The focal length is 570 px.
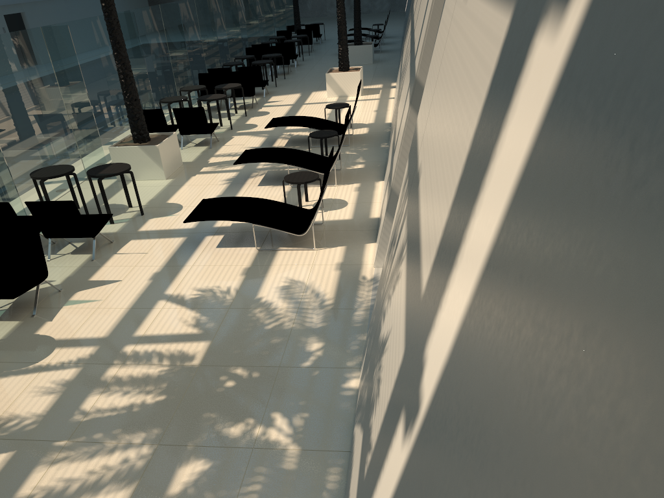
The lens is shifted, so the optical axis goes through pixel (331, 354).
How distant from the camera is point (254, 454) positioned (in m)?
4.59

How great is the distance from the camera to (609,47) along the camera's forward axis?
74 centimetres

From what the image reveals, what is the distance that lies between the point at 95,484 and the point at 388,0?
151 ft

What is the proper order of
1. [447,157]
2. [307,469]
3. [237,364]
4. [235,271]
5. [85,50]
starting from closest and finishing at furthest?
[447,157] → [307,469] → [237,364] → [235,271] → [85,50]

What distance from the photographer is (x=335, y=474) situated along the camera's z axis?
435 centimetres

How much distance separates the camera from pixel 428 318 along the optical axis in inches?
71.8

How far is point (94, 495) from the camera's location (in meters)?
4.33

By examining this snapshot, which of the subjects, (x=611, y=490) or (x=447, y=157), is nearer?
(x=611, y=490)

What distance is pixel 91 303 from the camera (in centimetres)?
691

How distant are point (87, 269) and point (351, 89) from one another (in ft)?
37.7

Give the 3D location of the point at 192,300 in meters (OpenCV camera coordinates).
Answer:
(-1.68, -0.65, 6.82)

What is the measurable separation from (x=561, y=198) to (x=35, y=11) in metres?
34.9

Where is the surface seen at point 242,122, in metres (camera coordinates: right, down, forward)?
(-2.31, -6.00, 14.63)

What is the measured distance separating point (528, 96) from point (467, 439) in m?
0.68

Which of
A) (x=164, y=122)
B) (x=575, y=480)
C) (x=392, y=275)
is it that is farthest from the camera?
(x=164, y=122)

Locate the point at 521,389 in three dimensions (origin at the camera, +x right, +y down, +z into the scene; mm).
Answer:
(273, 51, 818)

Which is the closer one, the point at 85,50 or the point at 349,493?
the point at 349,493

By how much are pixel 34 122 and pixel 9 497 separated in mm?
7794

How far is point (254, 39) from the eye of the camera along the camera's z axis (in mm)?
22278

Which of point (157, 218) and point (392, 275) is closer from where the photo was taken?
point (392, 275)

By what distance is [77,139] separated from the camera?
35.7 feet

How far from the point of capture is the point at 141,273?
753 cm

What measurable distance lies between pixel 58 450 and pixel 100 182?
5.41 m
